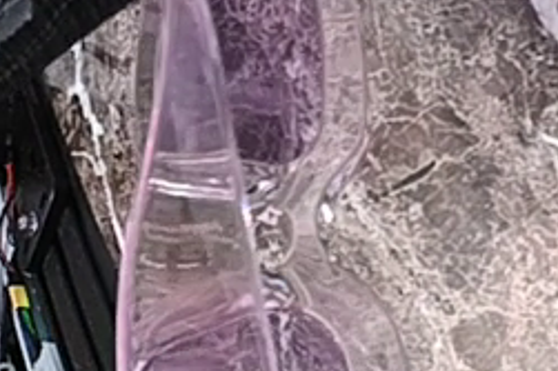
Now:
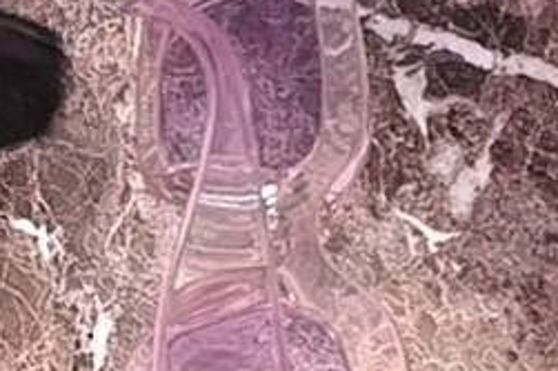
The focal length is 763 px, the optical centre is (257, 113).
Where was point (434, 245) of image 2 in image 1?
out of view
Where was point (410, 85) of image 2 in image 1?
out of view
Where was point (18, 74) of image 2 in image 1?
moved
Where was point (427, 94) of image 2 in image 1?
out of view
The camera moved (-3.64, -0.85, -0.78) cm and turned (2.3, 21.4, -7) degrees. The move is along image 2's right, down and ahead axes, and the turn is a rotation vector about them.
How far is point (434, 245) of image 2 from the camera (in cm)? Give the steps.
Same point in image 1: out of view, so can't triangulate
Depth by eye ≈ 18.2 cm
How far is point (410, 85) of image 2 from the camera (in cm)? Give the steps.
Same point in image 1: out of view, so can't triangulate
Depth by eye ≈ 19.7 cm
